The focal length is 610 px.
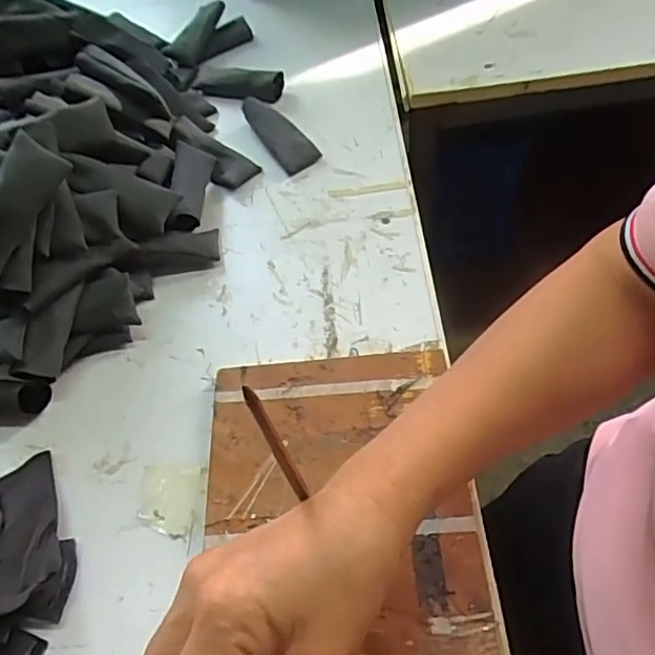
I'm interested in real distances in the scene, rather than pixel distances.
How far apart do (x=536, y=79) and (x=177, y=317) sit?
44.9 cm

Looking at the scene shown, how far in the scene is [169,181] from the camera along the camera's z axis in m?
0.588

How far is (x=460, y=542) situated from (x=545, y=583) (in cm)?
22.2

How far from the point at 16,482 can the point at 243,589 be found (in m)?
0.310

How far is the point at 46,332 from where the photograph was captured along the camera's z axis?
0.479 m

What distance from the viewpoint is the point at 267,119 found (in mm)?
623

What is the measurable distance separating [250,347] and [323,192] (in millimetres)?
186

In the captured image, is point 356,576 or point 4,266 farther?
point 4,266

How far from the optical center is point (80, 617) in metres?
0.393

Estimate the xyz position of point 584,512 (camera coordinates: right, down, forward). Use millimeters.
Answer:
(168, 121, 396)

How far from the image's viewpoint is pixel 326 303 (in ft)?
1.694

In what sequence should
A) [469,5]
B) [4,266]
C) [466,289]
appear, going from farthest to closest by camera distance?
[466,289] > [469,5] > [4,266]

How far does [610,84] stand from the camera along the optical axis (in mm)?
661

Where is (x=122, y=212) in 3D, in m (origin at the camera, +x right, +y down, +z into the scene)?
(-0.174, -0.097, 0.512)

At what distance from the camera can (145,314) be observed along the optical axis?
20.71 inches

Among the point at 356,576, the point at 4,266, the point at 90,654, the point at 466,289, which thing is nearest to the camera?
the point at 356,576

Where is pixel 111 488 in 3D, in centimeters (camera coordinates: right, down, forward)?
(-15.7, 11.7, 44.1)

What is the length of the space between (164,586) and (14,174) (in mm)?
310

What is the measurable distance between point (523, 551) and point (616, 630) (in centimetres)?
20.7

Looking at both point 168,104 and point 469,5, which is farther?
point 469,5

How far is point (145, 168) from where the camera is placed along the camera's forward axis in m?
0.576

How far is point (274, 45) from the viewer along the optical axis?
940mm

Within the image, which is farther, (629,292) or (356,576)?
(629,292)
